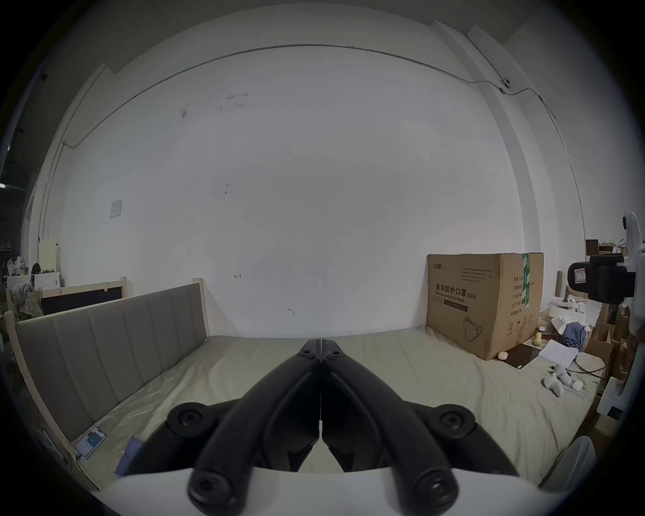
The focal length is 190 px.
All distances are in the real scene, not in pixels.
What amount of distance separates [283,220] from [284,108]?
0.898 meters

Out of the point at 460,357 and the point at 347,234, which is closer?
the point at 460,357

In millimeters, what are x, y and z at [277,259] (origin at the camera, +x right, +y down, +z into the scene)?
(-276, 6, 1145)

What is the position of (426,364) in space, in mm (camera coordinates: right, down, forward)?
(464, 478, 693)

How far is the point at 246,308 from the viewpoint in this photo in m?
1.133

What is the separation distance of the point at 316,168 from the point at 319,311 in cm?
91.1

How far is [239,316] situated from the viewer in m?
1.130

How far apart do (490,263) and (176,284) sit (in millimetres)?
1856

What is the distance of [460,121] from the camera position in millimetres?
1204

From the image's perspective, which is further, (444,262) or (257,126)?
(257,126)

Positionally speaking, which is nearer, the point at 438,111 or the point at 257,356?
the point at 257,356

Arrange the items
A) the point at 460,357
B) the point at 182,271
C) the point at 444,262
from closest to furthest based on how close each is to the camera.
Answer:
the point at 460,357
the point at 444,262
the point at 182,271

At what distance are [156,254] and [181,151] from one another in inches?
33.06

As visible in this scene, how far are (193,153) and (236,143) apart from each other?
1.228ft

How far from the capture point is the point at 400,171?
3.882 feet

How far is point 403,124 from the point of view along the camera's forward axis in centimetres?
118.2

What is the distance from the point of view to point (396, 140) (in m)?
1.180

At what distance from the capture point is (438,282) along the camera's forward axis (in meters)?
1.075

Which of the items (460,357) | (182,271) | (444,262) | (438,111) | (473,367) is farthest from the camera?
(438,111)

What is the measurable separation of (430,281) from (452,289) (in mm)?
242

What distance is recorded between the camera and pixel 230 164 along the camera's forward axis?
1.121 metres

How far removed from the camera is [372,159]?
1.173 metres

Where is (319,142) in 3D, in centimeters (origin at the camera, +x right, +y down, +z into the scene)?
(-2.5, -79.7, 115.3)
